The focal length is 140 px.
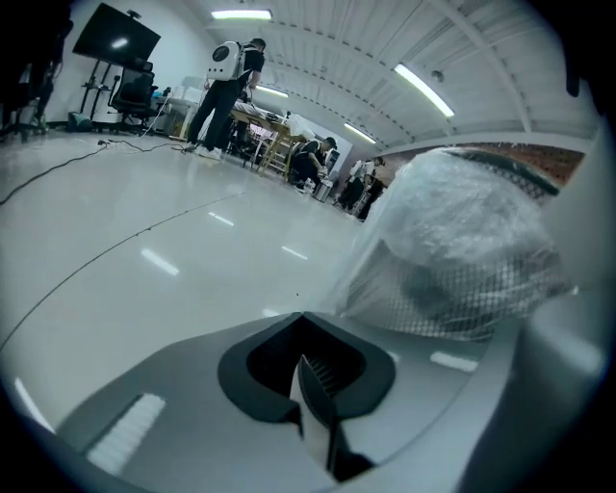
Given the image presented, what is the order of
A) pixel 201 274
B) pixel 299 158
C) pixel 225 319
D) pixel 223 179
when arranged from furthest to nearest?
pixel 299 158, pixel 223 179, pixel 201 274, pixel 225 319

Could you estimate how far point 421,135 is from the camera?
8.674 feet

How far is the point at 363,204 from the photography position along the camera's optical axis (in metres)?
3.775

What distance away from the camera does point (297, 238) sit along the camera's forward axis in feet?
1.834

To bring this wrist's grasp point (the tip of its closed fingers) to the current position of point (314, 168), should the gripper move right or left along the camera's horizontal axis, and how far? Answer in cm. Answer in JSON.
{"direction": "right", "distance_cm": 18.1}

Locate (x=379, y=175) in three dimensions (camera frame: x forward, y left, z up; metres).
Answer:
(4.162, -2.489, 2.243)

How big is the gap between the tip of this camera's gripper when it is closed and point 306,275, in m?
0.266

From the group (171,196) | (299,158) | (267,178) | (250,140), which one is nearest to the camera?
(171,196)

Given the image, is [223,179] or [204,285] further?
[223,179]

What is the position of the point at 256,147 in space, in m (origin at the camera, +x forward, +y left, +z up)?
(3.905, 1.446, 2.997)

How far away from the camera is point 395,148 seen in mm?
3841

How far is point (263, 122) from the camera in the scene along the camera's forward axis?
64.49 inches

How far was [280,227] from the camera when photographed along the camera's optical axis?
567 mm

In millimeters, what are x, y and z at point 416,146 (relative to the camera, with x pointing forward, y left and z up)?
(2841, -2993, 2592)

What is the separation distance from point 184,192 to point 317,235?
0.595m

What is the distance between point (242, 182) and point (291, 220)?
1.855ft

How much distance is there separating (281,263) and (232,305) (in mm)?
178

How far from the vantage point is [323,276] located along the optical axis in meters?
0.410

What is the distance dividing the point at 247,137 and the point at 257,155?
2.069ft

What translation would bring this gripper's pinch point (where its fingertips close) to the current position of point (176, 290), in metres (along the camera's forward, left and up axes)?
(0.059, 0.195, -0.015)

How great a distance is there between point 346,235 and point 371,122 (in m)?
4.810

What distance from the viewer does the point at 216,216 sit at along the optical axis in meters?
0.401

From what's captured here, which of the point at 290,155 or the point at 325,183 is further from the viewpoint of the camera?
the point at 325,183

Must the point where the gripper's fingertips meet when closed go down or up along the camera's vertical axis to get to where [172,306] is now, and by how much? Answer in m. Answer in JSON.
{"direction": "down", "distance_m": 0.031}

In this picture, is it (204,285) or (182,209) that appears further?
(182,209)

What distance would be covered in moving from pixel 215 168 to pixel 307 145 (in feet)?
5.649

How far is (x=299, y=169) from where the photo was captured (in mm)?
2337
